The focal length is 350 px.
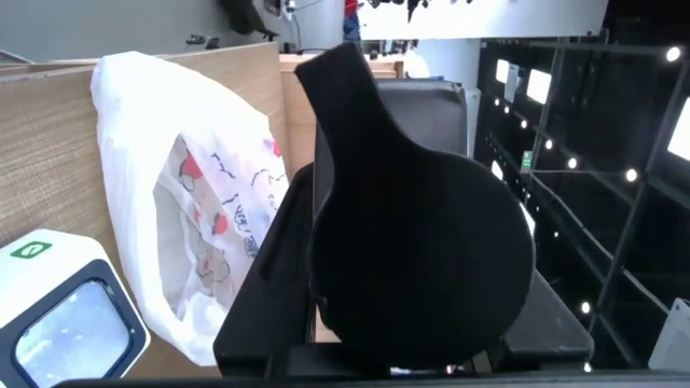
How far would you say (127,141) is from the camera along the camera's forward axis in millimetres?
288

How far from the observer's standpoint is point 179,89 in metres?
0.335

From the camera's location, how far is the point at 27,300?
0.211 m

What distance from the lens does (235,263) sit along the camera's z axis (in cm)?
47.8

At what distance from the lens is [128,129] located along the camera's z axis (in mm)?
288

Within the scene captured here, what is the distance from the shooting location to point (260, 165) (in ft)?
1.396

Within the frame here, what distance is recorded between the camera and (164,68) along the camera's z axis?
0.320 m

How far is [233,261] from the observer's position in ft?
1.557

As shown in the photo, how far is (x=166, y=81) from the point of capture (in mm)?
321
